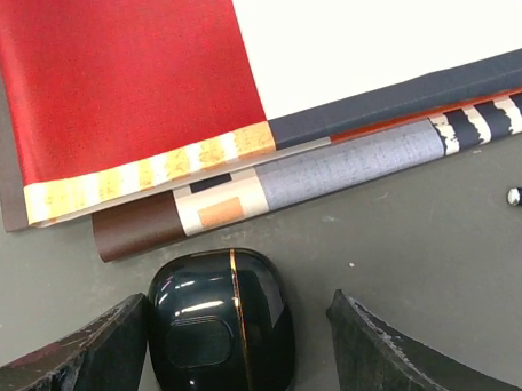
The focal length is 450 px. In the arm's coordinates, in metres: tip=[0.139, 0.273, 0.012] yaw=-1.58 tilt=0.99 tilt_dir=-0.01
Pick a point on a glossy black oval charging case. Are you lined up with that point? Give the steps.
Glossy black oval charging case: pixel (222, 340)
Spot straight below the gripper: (240, 306)
Error right in the image ≈ -0.005 m
Error up in the image ≈ -0.009 m
Image right, in the arm's axes = (cos(yaw), sin(yaw)) = (cos(-1.58), sin(-1.58)) = (-0.009, -1.000)
Image up, in the arm's axes = (-sin(yaw), cos(yaw)) = (1.000, -0.009)
Move = error right · image right + error up · image up = -0.005 · (-0.009, -1.000) + (-0.009) · (1.000, -0.009) = (-0.009, 0.005) m
Target = tip + move = (0.139, 0.273) + (-0.009, 0.005) = (0.130, 0.278) m
Length of the move = √((-0.009)² + 0.005²) = 0.010 m
Lined up (within 0.02 m)? 0.010 < 0.02, so yes
